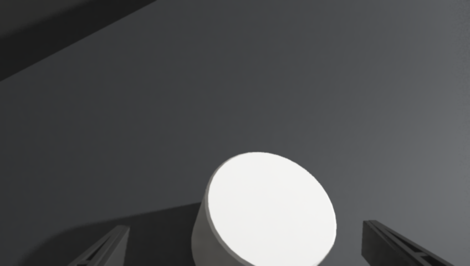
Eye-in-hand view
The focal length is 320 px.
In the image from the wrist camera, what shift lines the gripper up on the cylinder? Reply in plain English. Depth aside, aligning with the cylinder needs a move of 5 mm to the right and 12 mm up.
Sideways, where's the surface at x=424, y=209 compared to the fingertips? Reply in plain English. The horizontal offset in the image from the tool tip to the surface at x=424, y=209 is 115 mm to the right.
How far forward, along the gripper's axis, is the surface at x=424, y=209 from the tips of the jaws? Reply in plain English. For the fingertips to be even with the surface at x=424, y=209, the arm must advance 65 mm.
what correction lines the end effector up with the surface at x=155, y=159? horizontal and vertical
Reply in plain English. The alignment correction needed for the surface at x=155, y=159 in the end effector's frame is 47 mm to the left and 22 mm up.
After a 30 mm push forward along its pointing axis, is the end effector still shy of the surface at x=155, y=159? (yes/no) yes
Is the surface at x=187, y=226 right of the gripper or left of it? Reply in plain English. In the photo, the surface at x=187, y=226 is found to the left of the gripper.
